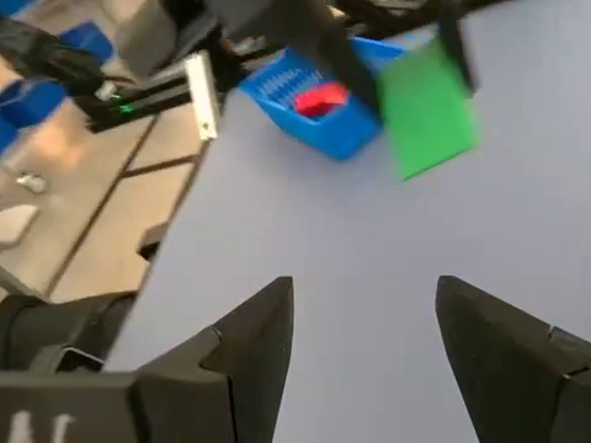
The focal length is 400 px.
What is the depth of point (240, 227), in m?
0.37
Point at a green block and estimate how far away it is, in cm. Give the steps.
Position in the image: (425, 96)
Edges: (384, 126), (466, 88)
Apparent size = sqrt((466 - 384)^2 + (126 - 88)^2) = 90 px
Real size ≈ 3.3 cm
Depth = focal length * real size / apparent size = 400 * 3.3 / 90 = 14.7 cm
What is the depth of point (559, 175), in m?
0.27
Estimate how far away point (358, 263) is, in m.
0.29
